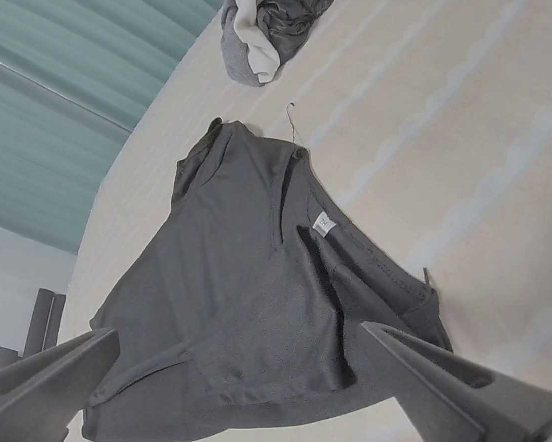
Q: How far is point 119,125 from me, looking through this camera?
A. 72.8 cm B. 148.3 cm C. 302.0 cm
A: B
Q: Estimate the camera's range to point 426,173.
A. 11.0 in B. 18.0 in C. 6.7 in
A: C
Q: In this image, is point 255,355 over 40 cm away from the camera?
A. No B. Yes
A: A
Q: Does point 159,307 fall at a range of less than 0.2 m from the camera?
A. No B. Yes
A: A
